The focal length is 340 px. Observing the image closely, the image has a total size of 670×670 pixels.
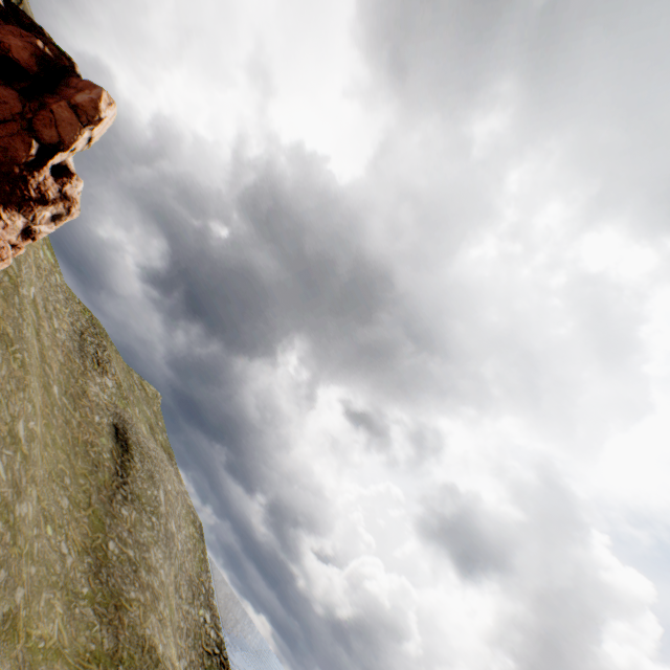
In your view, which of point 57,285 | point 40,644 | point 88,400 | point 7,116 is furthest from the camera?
point 57,285

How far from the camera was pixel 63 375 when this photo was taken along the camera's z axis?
28438 millimetres

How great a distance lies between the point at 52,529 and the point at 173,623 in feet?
59.3

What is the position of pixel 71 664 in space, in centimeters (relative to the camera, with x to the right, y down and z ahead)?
(-1238, 1549, 1576)

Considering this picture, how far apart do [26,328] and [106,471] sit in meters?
14.9

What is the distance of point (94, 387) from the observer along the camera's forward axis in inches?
1332

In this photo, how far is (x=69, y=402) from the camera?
91.0 ft

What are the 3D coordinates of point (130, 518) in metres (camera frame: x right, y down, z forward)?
(-16.44, 14.76, 26.91)

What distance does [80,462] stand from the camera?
25562mm

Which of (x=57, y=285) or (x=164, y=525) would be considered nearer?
(x=164, y=525)

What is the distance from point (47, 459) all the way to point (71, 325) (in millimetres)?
20102

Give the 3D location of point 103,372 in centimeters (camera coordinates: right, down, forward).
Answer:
(-2665, 427, 3850)

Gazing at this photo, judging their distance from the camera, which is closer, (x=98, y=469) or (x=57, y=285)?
(x=98, y=469)

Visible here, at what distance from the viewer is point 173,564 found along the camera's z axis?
33.0 metres

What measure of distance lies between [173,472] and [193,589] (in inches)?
727

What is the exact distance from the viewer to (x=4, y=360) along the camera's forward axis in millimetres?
15766

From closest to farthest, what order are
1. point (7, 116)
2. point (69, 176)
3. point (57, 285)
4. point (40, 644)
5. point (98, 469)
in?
point (40, 644)
point (7, 116)
point (69, 176)
point (98, 469)
point (57, 285)

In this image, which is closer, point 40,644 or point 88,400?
point 40,644

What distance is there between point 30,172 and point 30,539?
19.1 m

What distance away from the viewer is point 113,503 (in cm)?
2625

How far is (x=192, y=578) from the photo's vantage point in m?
39.0

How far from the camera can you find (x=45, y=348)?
26172mm

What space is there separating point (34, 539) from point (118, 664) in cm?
852
